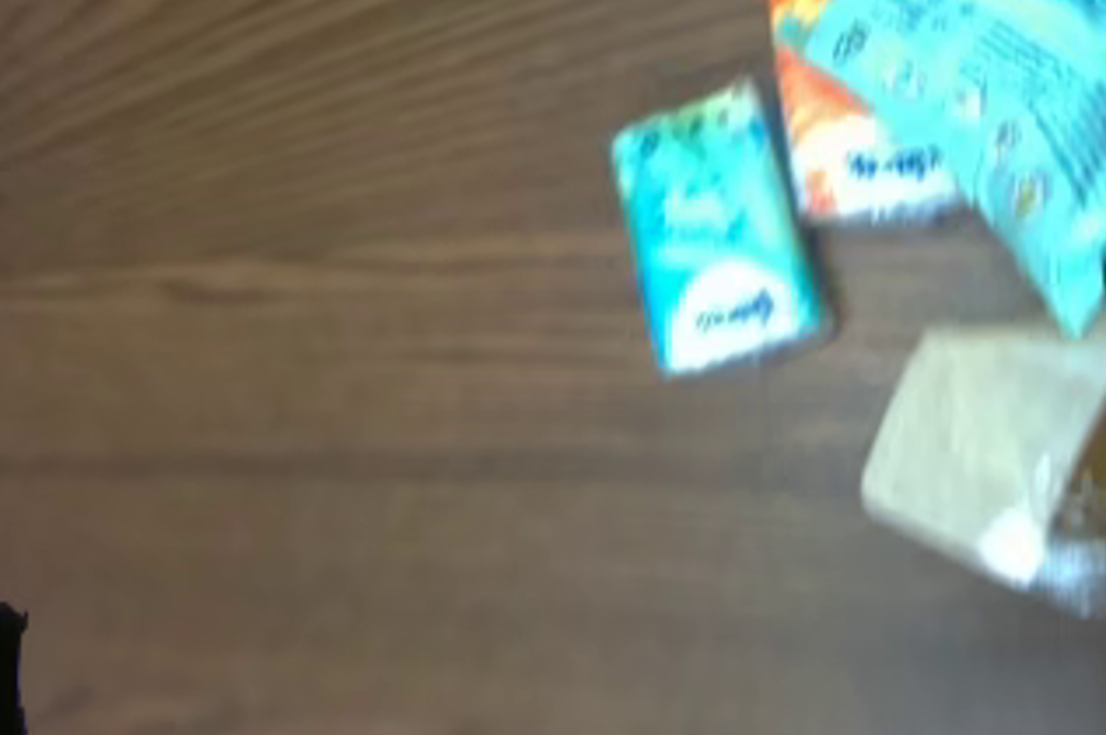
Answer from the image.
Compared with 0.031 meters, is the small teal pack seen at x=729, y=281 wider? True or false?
True
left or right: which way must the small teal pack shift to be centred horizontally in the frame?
Left
